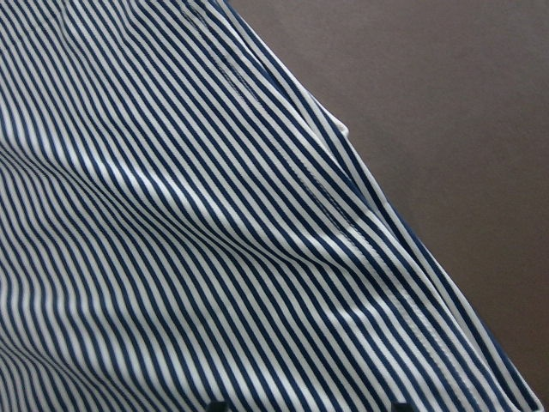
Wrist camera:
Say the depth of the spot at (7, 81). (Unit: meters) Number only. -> 0.294
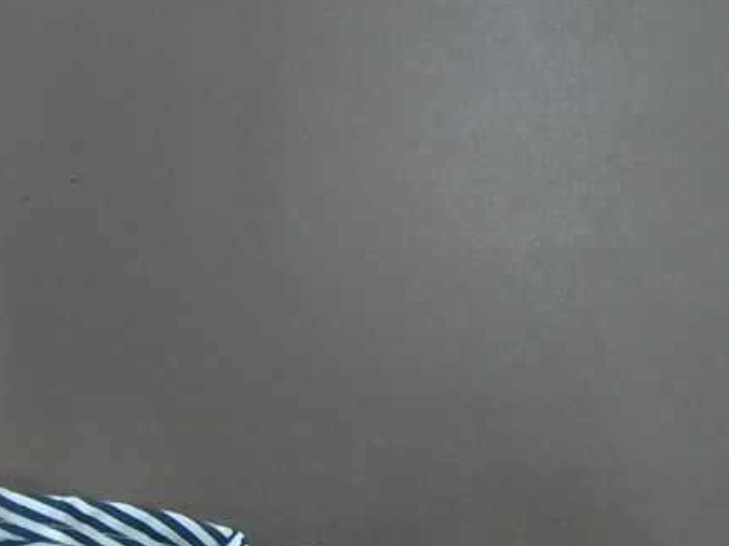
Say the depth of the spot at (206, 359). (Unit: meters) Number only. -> 0.277
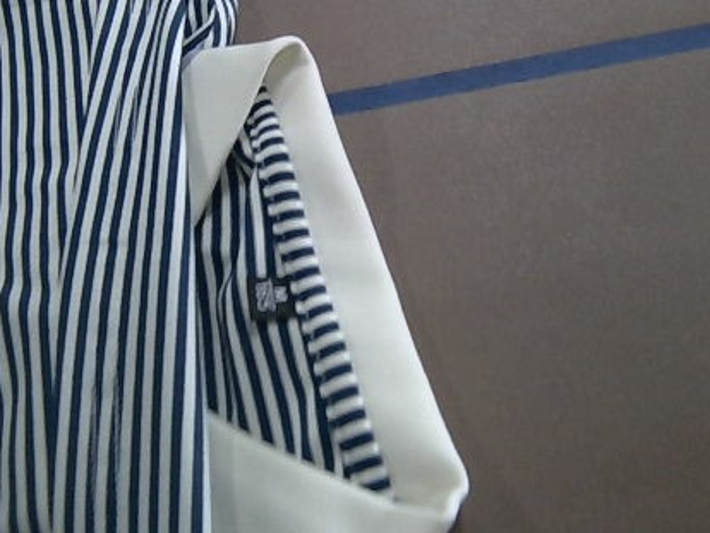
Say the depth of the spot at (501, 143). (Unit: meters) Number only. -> 0.264
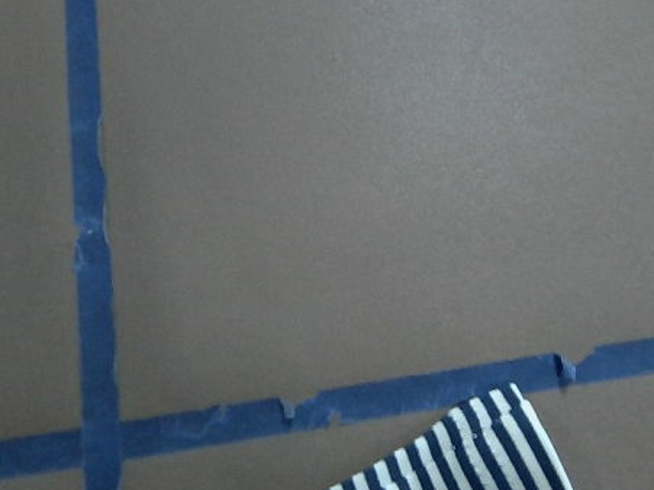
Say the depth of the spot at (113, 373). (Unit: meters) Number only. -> 0.188
